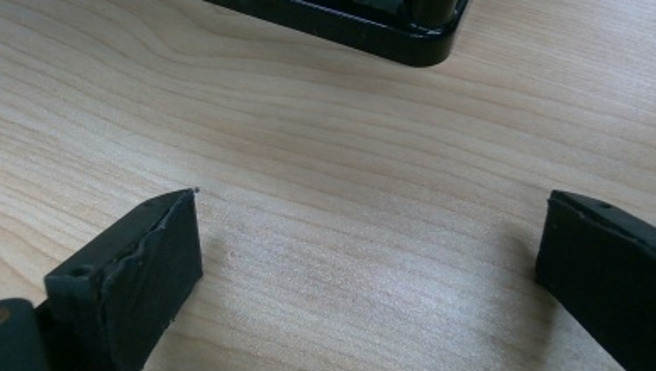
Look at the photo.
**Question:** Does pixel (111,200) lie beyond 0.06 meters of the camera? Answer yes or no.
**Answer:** yes

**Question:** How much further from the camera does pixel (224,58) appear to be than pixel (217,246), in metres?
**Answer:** 0.032 meters

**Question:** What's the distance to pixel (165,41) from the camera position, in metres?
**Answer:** 0.140 meters

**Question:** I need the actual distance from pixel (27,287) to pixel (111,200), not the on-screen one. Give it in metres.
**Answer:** 0.030 meters

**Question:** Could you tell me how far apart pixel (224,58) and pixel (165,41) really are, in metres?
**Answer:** 0.026 meters

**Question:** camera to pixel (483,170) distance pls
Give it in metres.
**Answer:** 0.112 meters

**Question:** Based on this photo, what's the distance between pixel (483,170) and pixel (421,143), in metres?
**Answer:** 0.021 meters

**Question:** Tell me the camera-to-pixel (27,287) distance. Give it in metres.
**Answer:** 0.100 meters

